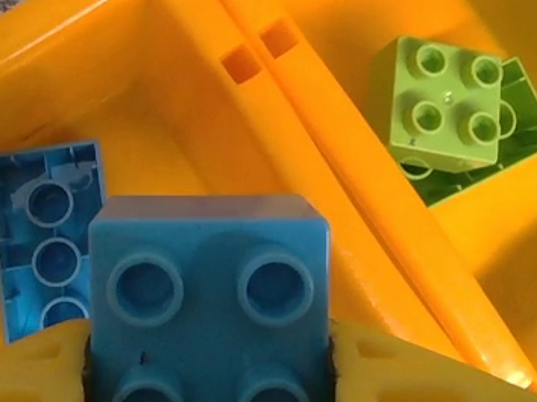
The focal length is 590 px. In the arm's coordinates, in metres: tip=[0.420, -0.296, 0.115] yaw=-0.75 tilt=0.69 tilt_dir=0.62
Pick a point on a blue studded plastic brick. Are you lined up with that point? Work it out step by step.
Blue studded plastic brick: at (207, 279)
Going straight down, the gripper lands at: (207, 352)
Error right in the picture ≈ -0.004 m
Error up in the picture ≈ 0.011 m
Picture right, in the arm's axes = (cos(yaw), sin(yaw)) = (cos(-0.75), sin(-0.75)) = (0.732, -0.682)
Picture up, in the arm's axes = (-sin(yaw), cos(yaw)) = (0.682, 0.732)
Move = error right × picture right + error up × picture up = -0.004 × (0.732, -0.682) + 0.011 × (0.682, 0.732) = (0.005, 0.011) m
Target = tip + move = (0.420, -0.296) + (0.005, 0.011) = (0.425, -0.285) m
Distance to move = √(0.005² + 0.011²) = 0.012 m
Lined up (within 0.02 m)? 0.012 < 0.02, so yes
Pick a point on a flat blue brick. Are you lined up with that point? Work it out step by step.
Flat blue brick: at (41, 226)
Going straight down, the gripper lands at: (207, 352)
Error right in the picture ≈ -0.034 m
Error up in the picture ≈ 0.025 m
Picture right, in the arm's axes = (cos(yaw), sin(yaw)) = (cos(-0.75), sin(-0.75)) = (0.732, -0.682)
Picture up, in the arm's axes = (-sin(yaw), cos(yaw)) = (0.682, 0.732)
Move = error right × picture right + error up × picture up = -0.034 × (0.732, -0.682) + 0.025 × (0.682, 0.732) = (-0.008, 0.041) m
Target = tip + move = (0.420, -0.296) + (-0.008, 0.041) = (0.412, -0.255) m
Distance to move = √((-0.008)² + 0.041²) = 0.042 m
Lined up (within 0.02 m)? 0.042 ≥ 0.02, so no
